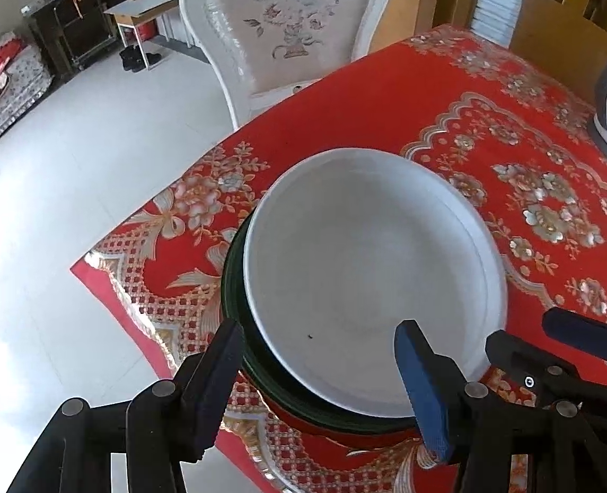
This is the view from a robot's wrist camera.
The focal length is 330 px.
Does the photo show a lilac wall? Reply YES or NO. NO.
What's the depth of the white bowl at (x=375, y=279) in this frame? 205 millimetres.
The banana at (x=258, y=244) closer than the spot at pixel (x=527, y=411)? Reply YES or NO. Not in view.
Which of these is closer to the viewer: the spot at pixel (x=234, y=70) or the dark green plate at (x=279, y=384)? The dark green plate at (x=279, y=384).
how far away is the red cloth at (x=550, y=178) from the camera in this shot 324 millimetres.
